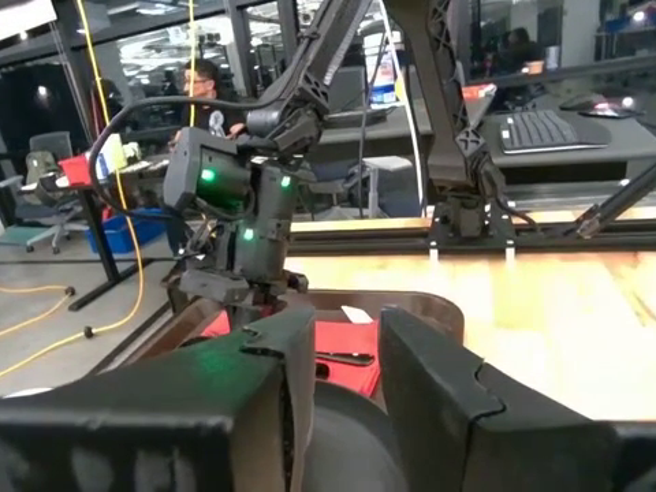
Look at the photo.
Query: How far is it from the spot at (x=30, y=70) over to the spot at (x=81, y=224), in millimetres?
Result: 1573 millimetres
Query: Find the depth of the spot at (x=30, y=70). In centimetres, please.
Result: 410.8 centimetres
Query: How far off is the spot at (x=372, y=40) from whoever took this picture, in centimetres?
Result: 128.6 centimetres
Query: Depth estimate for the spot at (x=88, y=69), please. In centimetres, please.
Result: 365.9 centimetres
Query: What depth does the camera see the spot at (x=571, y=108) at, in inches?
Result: 49.4 inches
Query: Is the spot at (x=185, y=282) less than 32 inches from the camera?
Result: yes
